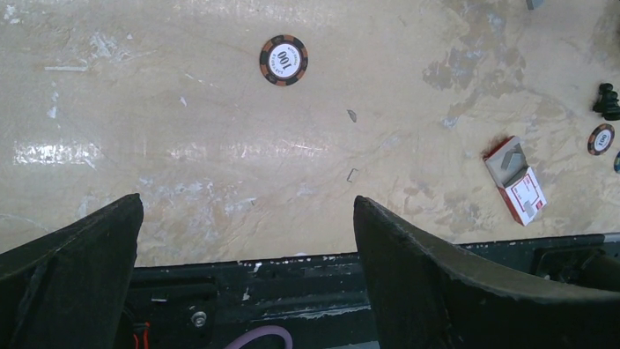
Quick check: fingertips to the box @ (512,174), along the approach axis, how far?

That'd be 168mm.

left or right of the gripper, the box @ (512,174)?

Hmm, right.

